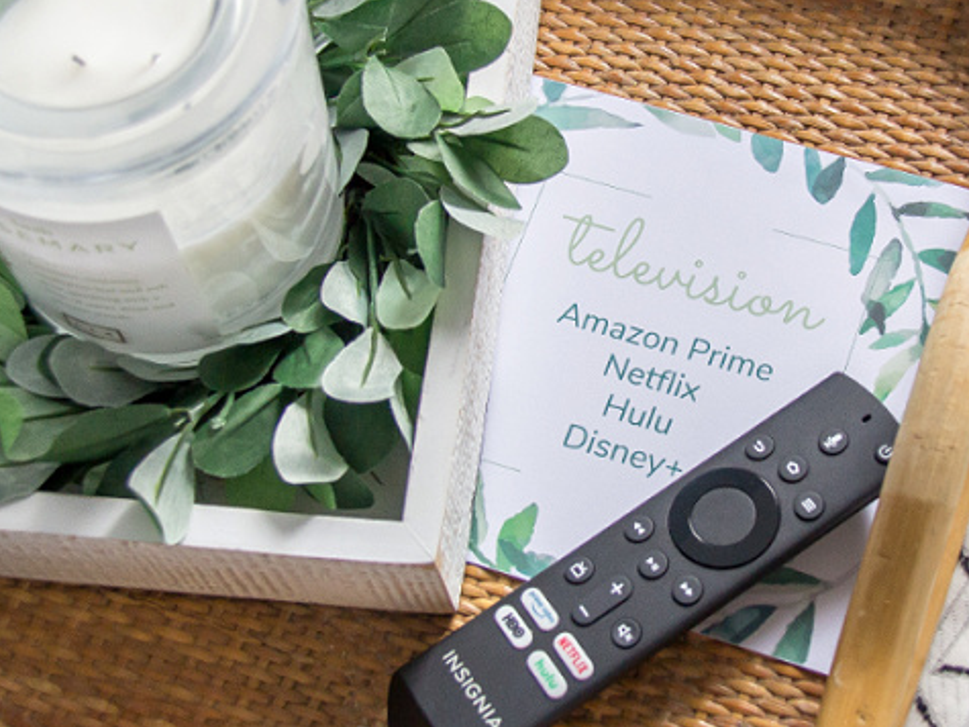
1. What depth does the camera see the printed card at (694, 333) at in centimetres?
53.4
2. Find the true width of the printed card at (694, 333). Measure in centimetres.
13.8
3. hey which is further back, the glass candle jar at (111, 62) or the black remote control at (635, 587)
black remote control
